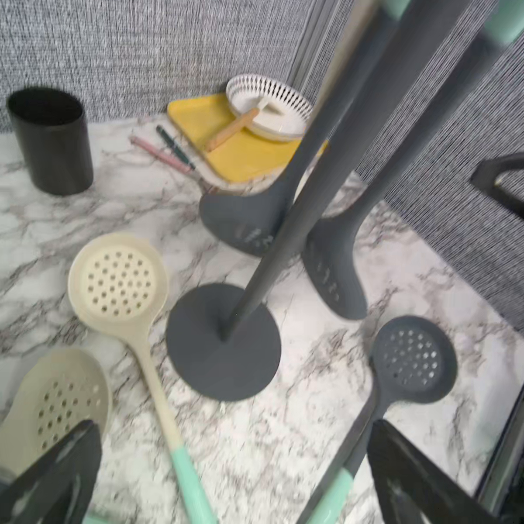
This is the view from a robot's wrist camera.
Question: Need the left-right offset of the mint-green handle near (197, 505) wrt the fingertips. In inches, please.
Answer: left by 1.0

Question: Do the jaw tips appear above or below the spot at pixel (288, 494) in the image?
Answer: above

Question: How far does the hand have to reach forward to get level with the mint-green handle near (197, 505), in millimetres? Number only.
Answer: 76

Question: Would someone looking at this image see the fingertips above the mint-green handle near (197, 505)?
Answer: yes

